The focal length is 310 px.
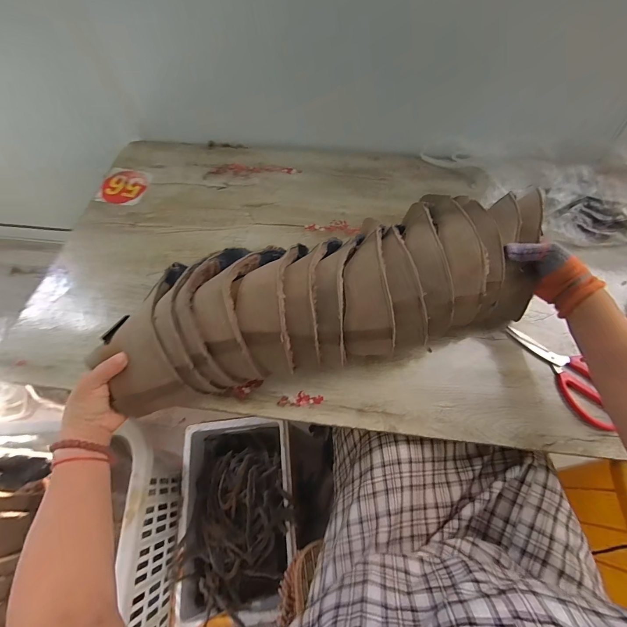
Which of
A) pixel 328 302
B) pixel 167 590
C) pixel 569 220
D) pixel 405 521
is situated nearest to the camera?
pixel 328 302

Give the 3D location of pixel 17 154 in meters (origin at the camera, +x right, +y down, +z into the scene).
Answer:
(-1.368, -0.734, 1.430)

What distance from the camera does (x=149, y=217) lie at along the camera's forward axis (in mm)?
651

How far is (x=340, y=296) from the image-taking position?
14.76 inches

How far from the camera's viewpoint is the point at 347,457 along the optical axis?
520 mm

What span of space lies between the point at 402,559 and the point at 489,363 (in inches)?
11.69

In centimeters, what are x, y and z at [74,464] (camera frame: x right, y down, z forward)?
(-26.7, 16.9, 34.6)

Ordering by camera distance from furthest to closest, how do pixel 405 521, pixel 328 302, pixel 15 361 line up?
pixel 15 361
pixel 405 521
pixel 328 302

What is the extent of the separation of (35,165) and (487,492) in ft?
7.00

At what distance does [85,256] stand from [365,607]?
2.263ft

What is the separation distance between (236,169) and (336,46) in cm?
31.3

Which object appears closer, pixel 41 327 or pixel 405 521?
pixel 405 521

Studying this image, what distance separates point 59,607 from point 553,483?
589mm

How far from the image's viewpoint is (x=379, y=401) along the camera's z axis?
1.518ft

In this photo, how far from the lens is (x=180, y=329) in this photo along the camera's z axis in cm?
37.7

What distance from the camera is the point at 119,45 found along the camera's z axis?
643 mm

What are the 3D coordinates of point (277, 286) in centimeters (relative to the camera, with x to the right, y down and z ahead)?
(-4.2, -3.2, 36.8)

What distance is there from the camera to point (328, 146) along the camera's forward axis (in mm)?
736

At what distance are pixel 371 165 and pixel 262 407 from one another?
1.870ft

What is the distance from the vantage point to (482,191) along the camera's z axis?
2.147 ft

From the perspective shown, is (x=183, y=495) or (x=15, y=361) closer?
(x=15, y=361)

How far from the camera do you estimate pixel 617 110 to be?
1.878 feet

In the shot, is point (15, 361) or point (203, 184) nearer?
point (15, 361)
